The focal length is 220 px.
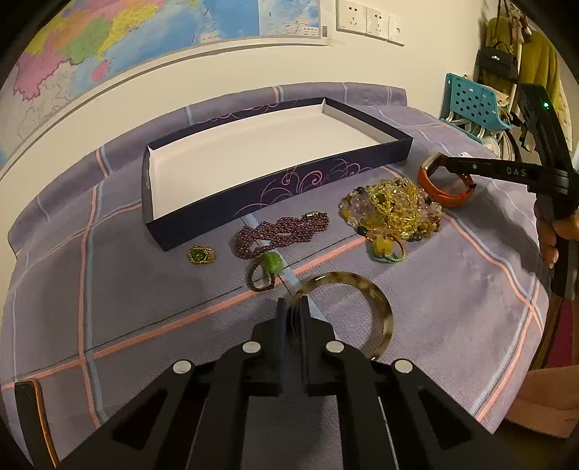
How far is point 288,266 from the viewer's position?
14.9 cm

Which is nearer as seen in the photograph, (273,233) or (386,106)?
(273,233)

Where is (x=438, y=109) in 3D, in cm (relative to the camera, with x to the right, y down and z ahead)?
(60.3, -57.0, 61.3)

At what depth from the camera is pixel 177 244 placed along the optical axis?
0.160 meters

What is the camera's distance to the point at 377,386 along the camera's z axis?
0.064m

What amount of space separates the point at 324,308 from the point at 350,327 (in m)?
0.019

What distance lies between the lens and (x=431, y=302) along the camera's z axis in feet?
0.418

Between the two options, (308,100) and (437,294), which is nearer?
(437,294)

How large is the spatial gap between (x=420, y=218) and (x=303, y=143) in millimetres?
170

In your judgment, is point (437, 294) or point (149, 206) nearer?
point (437, 294)

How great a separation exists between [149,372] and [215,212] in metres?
0.123

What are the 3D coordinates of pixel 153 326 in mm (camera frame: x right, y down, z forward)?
(-90, 50, 120)

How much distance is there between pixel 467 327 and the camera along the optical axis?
0.112m

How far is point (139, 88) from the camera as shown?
0.743 ft

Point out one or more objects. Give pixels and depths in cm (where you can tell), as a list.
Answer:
- teal crate (474, 101)
- green bead ring (267, 267)
- orange watch (445, 195): 17.8 cm
- tortoiseshell bangle (376, 300)
- dark red bead necklace (282, 231)
- small green brooch (201, 255): 15.2 cm

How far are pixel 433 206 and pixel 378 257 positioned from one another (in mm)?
88

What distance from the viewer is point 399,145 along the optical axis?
8.56 inches

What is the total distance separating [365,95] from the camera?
0.425 m
